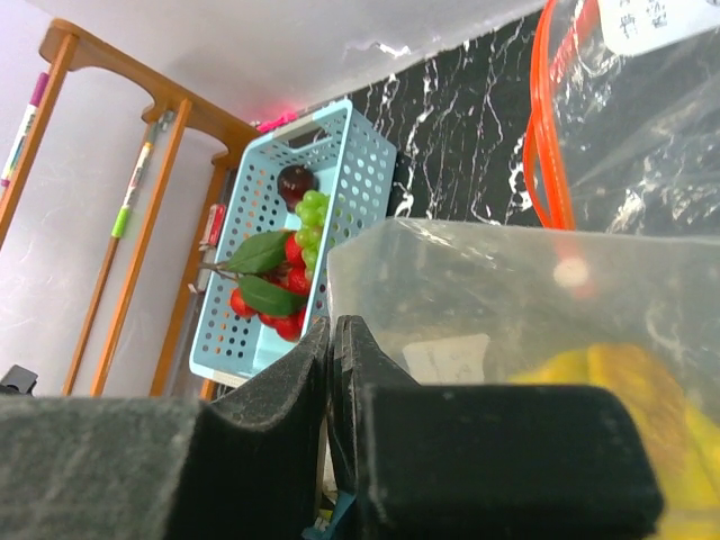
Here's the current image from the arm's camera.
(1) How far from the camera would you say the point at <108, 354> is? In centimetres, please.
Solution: I'd say 51.1 cm.
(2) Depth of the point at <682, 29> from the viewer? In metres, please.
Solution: Around 0.189 m.
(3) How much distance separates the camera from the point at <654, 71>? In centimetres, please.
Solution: Approximately 20.2 cm.
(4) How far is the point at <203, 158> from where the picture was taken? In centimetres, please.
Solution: Around 76.3 cm.
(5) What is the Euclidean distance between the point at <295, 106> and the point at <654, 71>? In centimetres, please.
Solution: That's roughly 57.1 cm.
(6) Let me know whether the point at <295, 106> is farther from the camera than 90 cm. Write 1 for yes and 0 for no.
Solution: 0
